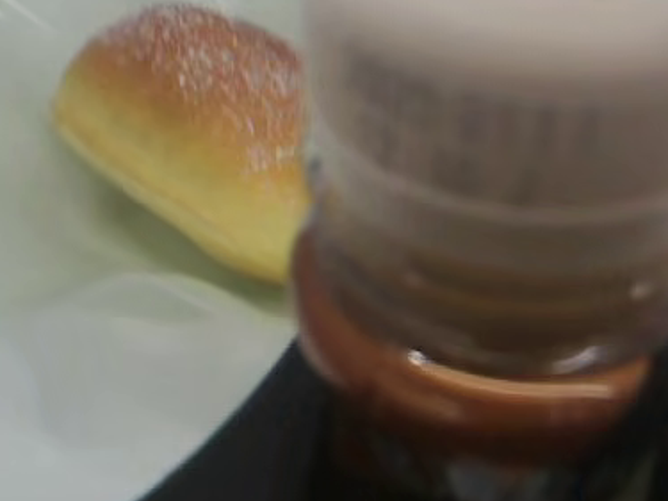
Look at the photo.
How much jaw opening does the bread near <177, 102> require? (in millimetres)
58mm
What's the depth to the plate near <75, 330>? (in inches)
9.9in
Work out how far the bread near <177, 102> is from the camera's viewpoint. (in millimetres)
233mm
